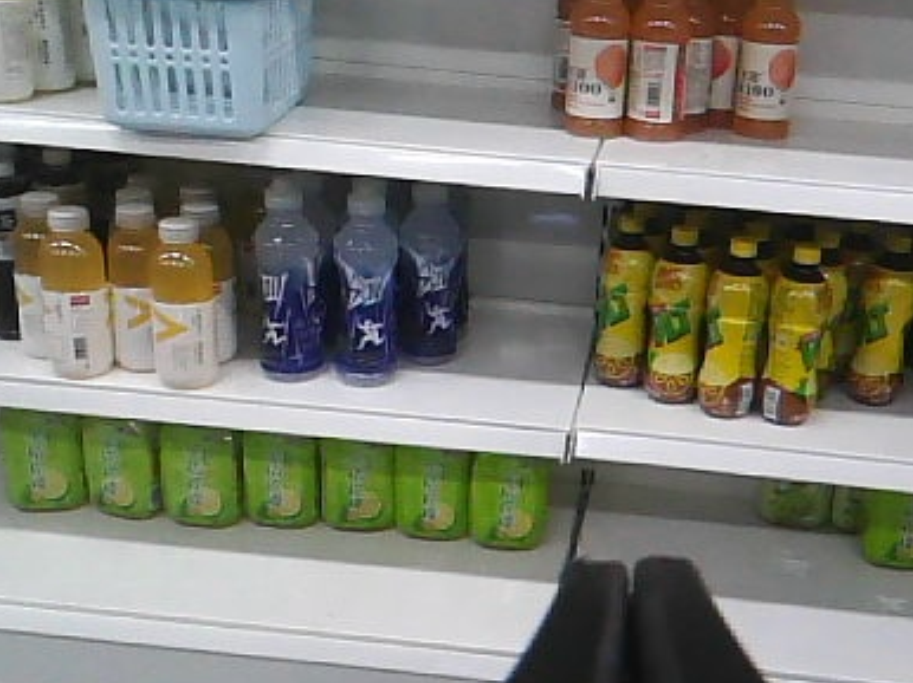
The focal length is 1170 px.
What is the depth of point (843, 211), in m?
1.149
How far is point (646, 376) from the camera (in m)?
1.355
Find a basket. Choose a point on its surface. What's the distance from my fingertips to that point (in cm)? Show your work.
Where the fingertips would meet: pixel (625, 646), depth ≈ 12.0 cm
Basket: pixel (188, 34), depth ≈ 109.2 cm
Forward = object depth - fingertip depth = 109.2 - 12.0 = 97.2 cm
Right of the fingertips ≈ -40.5 cm
Down from the fingertips ≈ -32.9 cm
Distance = √(forward² + right² + down²) = √(97.2² + (-40.5)² + (-32.9)²) = 110.3 cm
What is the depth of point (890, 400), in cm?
138.8
